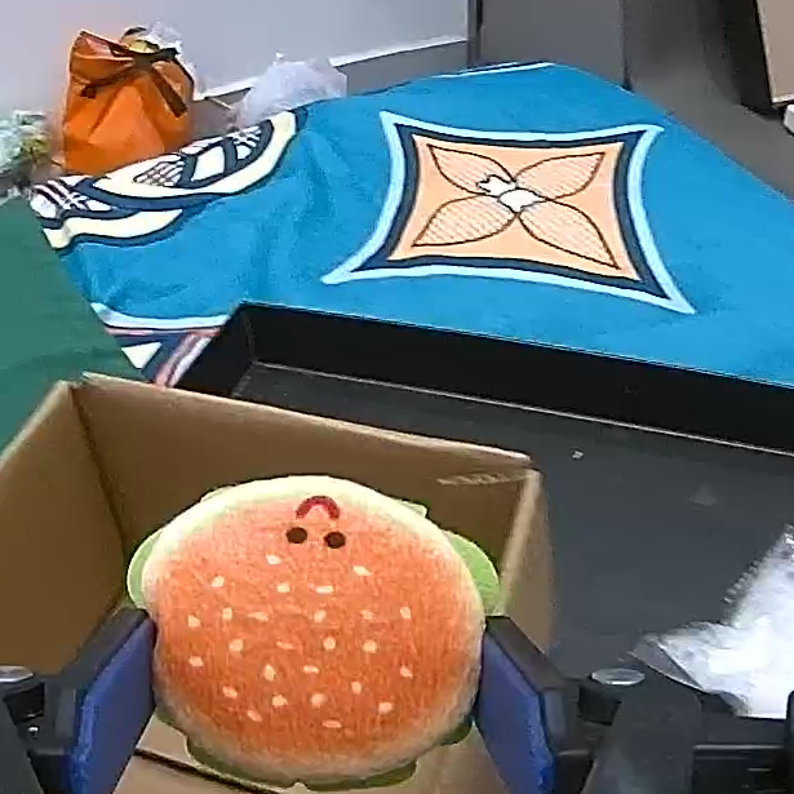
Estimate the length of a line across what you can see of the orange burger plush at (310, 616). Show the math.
True size: about 4.2 cm
Edges: (284, 787), (333, 478)
Size in pixels = sqrt((333 - 284)^2 + (787 - 478)^2) = 313 px
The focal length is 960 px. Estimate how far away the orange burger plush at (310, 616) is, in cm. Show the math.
Distance = focal length * true size / size in pixels = 960 * 4.2 / 313 = 12.9 cm
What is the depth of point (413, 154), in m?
0.569
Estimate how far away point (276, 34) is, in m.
1.502
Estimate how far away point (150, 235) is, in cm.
53.4
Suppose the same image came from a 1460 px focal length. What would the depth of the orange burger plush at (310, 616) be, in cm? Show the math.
Distance = focal length * true size / size in pixels = 1460 * 4.2 / 313 = 19.6 cm
